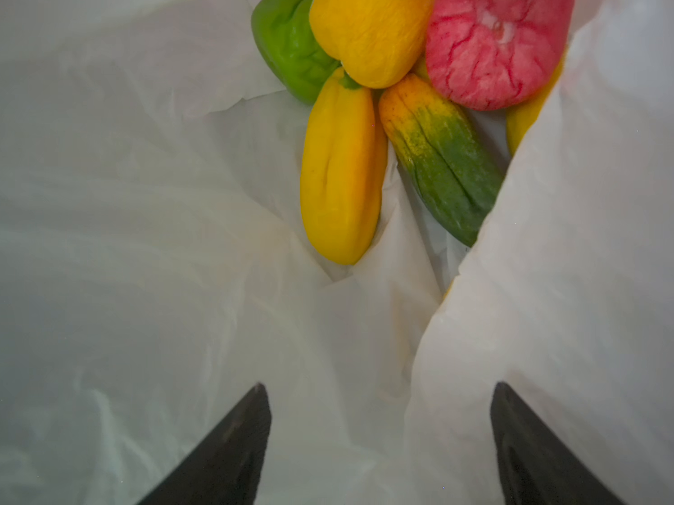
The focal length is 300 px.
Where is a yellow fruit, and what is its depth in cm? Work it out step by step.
Pixel: (370, 11)
Opposite edges: (310, 10), (425, 33)
Span in the image = √((425 - 310)² + (33 - 10)²) = 117 px
Physical span ≈ 6.2 cm
Distance from the camera = focal length × physical span / span in the image = 300 × 6.2 / 117 = 15.9 cm
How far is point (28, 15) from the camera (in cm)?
30.4
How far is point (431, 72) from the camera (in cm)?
16.4
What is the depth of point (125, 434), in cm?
20.6
